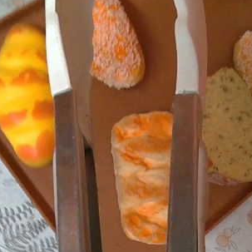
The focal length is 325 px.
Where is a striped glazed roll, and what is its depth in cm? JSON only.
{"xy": [144, 173], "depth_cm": 26.4}
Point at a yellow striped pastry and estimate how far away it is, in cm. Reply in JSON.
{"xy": [20, 94], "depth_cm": 25.5}
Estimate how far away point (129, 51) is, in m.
0.273
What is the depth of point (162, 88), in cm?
32.0
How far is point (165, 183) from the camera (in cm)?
26.0
